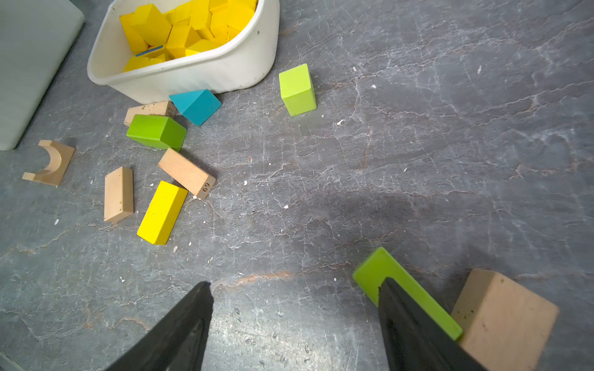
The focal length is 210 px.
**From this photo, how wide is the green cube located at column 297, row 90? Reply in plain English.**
The green cube located at column 297, row 90 has a width of 1.2 inches.

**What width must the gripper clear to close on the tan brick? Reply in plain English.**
The breadth of the tan brick is about 1.0 inches.

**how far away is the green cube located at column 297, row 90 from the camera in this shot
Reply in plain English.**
The range from the camera to the green cube located at column 297, row 90 is 7.8 inches.

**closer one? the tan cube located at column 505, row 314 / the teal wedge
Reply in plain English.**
Out of the tan cube located at column 505, row 314 and the teal wedge, closest to the camera is the tan cube.

